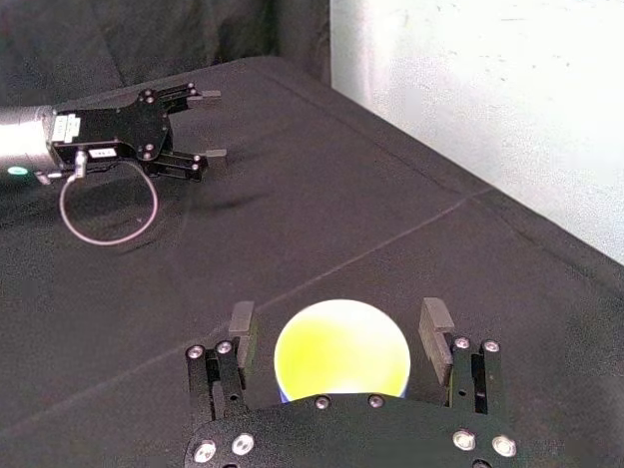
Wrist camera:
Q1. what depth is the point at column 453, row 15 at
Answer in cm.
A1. The depth is 72.9 centimeters.

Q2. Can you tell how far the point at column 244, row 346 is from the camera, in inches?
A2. Maybe 6.4 inches.

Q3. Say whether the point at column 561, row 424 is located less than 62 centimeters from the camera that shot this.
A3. yes

